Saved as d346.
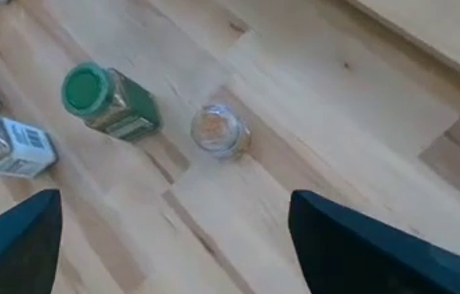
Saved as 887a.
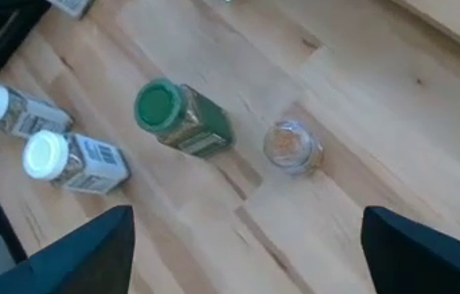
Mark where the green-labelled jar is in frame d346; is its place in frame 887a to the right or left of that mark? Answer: right
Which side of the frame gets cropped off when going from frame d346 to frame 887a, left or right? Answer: right
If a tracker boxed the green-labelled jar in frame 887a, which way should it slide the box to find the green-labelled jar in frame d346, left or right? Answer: left
